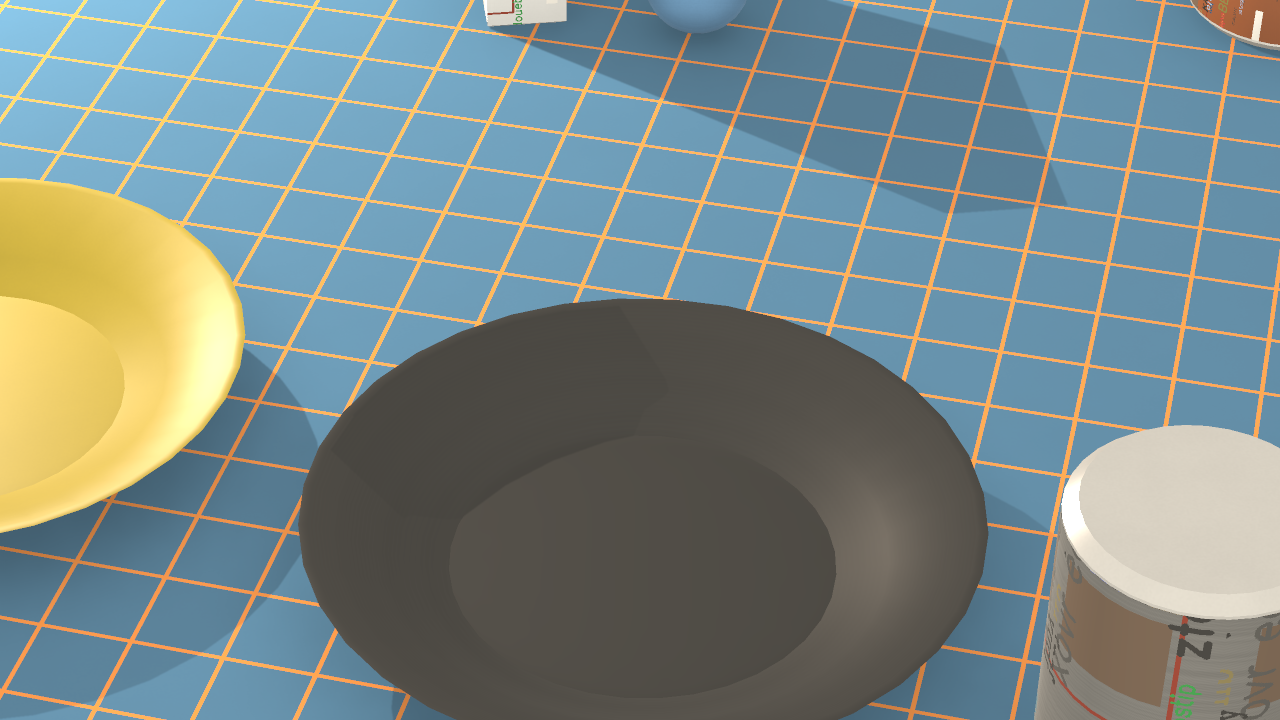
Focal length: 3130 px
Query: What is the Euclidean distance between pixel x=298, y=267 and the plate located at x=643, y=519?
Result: It comes to 177mm.
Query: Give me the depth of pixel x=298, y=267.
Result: Its depth is about 1067mm.
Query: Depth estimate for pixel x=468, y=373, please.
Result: That's 993mm.
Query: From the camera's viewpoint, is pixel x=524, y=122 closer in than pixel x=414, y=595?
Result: no
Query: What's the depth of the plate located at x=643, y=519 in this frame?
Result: Depth: 963mm.
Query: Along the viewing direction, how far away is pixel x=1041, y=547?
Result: Roughly 961mm from the viewpoint.
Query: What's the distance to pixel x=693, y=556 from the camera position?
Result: Approximately 950mm.
